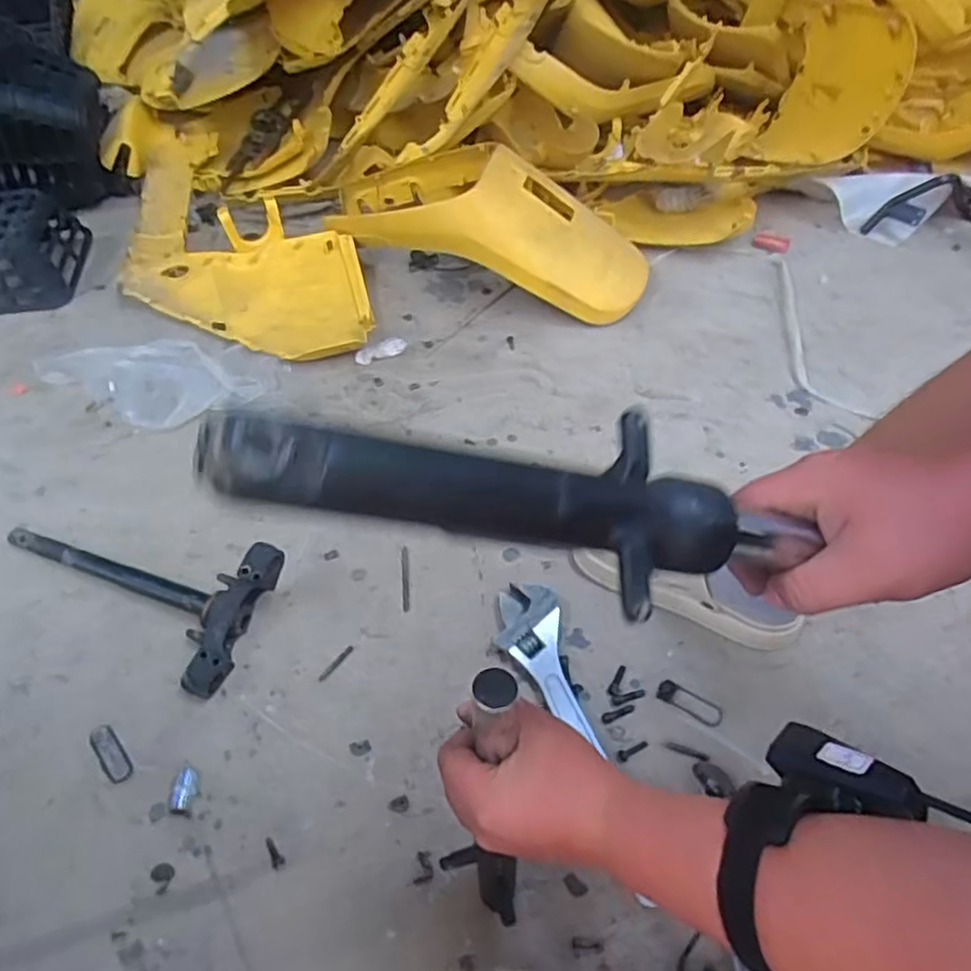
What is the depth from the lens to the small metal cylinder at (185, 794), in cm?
67.9
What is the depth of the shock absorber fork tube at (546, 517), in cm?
26.4
